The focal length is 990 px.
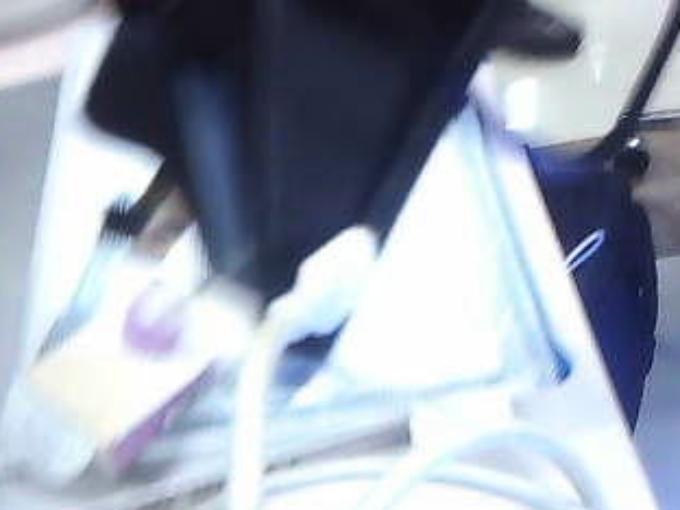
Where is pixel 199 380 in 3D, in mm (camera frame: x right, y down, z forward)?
(-58, 52, 414)

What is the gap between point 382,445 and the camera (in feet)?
1.401

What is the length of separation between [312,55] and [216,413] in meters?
0.277

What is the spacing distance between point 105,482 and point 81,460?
0.023 metres

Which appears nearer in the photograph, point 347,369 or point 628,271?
point 347,369

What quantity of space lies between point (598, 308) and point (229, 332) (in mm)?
914

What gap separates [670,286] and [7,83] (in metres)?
1.061

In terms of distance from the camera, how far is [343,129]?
6.48 inches

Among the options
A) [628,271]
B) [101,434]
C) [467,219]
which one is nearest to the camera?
[101,434]

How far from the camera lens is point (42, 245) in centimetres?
50.5

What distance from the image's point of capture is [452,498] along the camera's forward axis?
1.349ft

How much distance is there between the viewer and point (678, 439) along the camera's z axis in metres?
1.262

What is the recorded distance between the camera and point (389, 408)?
42.3 centimetres

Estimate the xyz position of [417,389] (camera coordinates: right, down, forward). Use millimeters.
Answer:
(34, 59, 429)

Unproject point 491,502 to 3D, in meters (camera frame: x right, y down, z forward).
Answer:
(0.063, 0.103, 0.407)

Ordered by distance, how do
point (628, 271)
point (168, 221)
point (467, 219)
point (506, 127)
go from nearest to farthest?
point (168, 221) < point (467, 219) < point (506, 127) < point (628, 271)

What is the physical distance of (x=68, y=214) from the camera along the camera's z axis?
20.47 inches

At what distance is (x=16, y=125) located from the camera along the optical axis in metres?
0.591

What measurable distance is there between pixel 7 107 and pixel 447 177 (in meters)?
0.272

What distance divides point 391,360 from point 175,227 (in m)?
0.211

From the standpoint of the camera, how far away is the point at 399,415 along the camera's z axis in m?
0.420

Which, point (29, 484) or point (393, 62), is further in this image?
point (29, 484)

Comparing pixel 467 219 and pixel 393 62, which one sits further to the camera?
pixel 467 219
